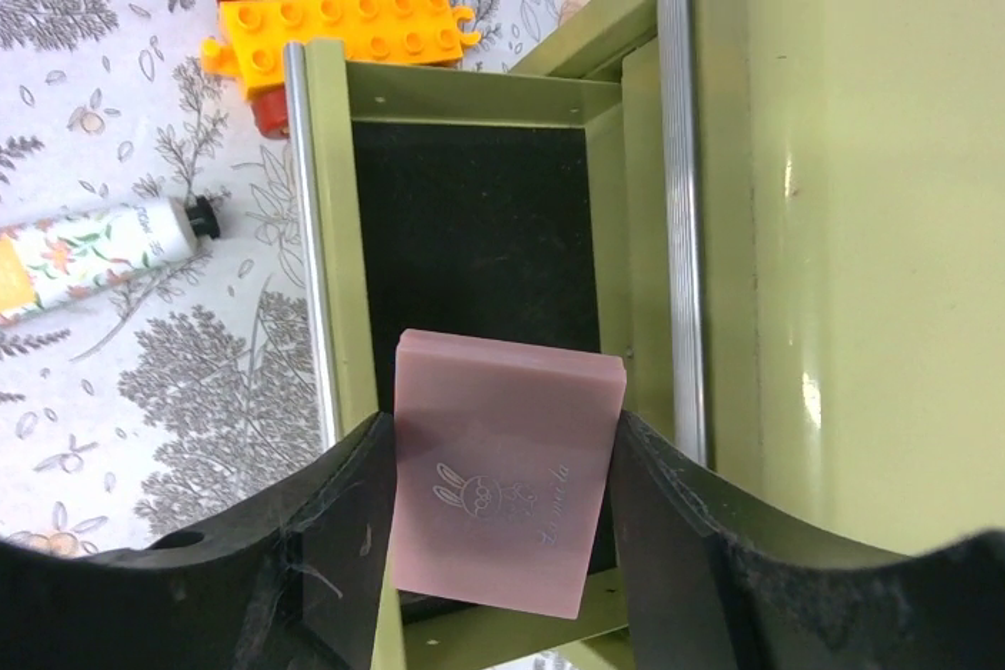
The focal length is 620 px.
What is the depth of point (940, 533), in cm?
17.1
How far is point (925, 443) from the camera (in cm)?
16.9
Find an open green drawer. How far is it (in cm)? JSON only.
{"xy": [324, 243], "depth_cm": 21.3}
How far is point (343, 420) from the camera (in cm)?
21.5
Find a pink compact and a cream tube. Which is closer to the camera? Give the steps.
Pink compact: pixel (510, 493), depth: about 14.4 cm
Cream tube: pixel (53, 257), depth: about 21.9 cm
Compare the depths: 14.4 < 21.9
Closer: pink compact
